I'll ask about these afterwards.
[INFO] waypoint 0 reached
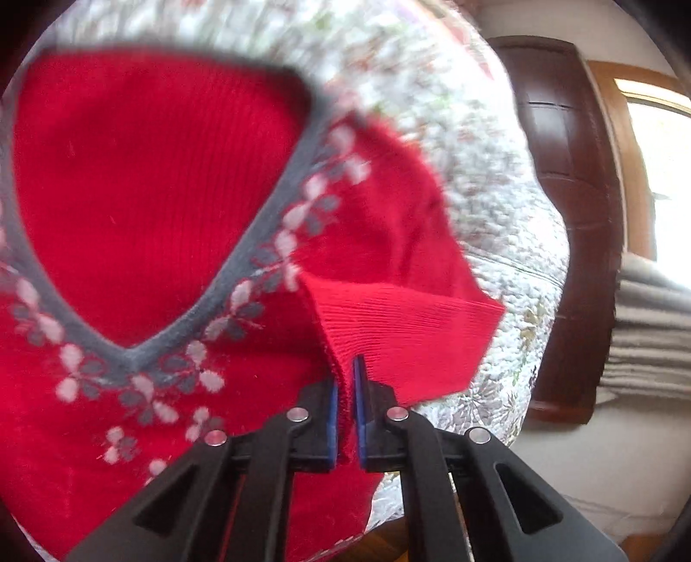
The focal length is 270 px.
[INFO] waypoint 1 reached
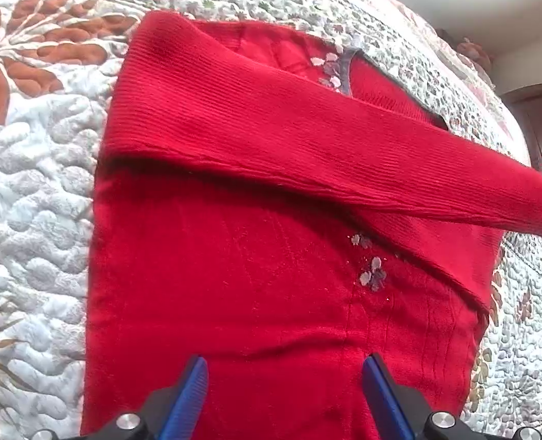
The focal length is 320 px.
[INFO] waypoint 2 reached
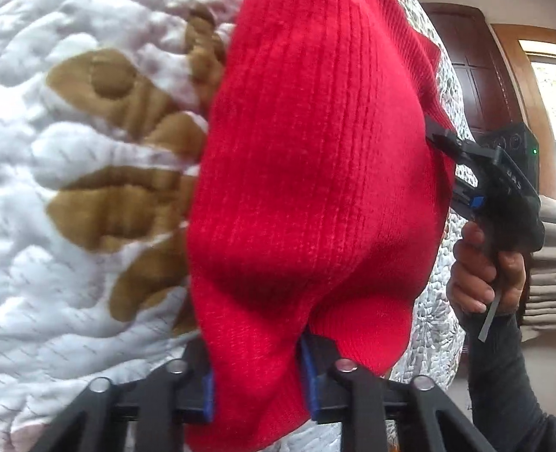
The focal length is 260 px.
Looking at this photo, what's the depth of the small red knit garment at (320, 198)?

7.1 centimeters.

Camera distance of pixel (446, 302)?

43.6 centimeters.

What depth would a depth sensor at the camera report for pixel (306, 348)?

8.8 centimeters.

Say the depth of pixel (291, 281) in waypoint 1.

22.1 centimeters.

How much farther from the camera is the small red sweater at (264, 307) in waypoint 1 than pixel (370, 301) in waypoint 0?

6.0 centimeters.

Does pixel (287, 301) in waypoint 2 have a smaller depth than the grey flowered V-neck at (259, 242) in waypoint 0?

Yes.

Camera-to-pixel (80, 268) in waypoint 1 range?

16.5 centimeters.

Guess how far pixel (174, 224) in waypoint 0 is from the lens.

8.8 centimeters.

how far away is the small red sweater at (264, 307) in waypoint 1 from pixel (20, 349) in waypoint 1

16.7 centimeters.

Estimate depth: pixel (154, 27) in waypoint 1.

20.3 centimeters.

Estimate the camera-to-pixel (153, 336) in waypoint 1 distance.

17.2 centimeters.

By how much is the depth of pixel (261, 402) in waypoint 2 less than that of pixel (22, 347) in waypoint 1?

6.0 centimeters.

